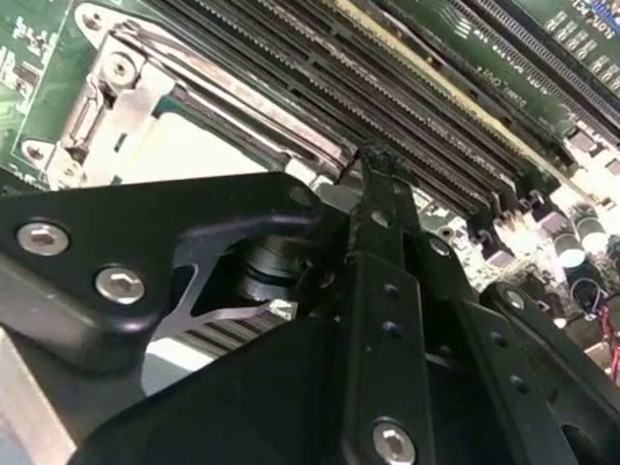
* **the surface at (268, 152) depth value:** 6.4in
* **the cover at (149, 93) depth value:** 6.0in
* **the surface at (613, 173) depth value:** 6.2in
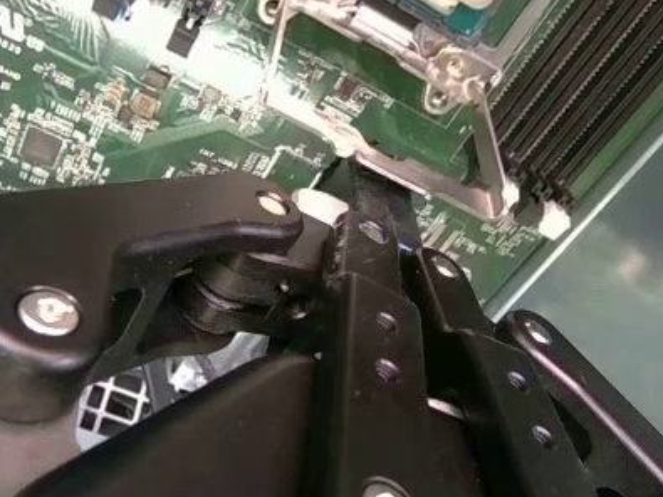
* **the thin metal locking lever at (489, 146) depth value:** 7.6in
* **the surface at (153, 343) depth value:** 4.0in
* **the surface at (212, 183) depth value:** 4.4in
